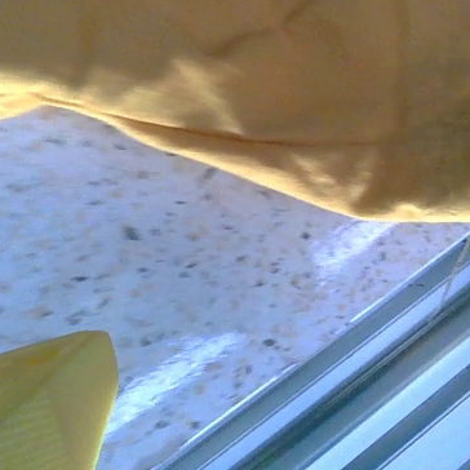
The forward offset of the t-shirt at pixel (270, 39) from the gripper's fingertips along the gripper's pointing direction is 74 mm.
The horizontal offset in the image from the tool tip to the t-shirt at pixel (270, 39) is 9 mm to the left.
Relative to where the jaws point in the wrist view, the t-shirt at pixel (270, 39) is 44 mm up.
